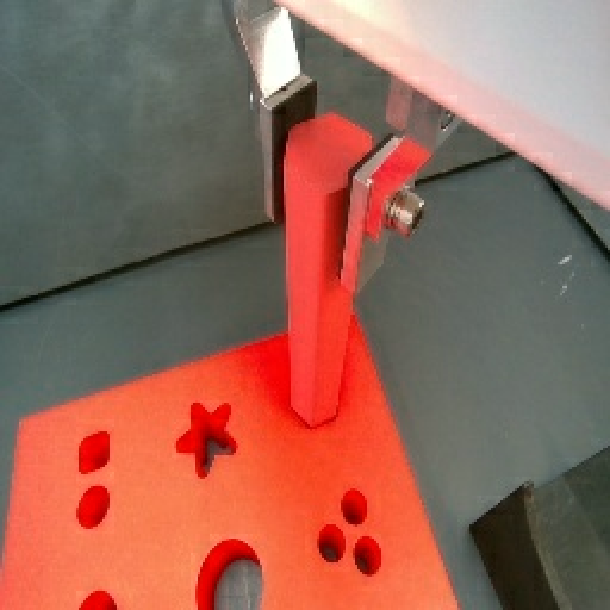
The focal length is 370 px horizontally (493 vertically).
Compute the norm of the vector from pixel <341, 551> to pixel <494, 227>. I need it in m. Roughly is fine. about 0.29 metres
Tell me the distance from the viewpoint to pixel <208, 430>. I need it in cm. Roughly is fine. about 26 centimetres
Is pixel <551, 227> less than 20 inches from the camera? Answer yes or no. yes
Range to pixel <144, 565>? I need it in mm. about 200 millimetres
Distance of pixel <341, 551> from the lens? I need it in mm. about 211 millimetres
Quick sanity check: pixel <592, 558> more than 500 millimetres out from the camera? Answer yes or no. no
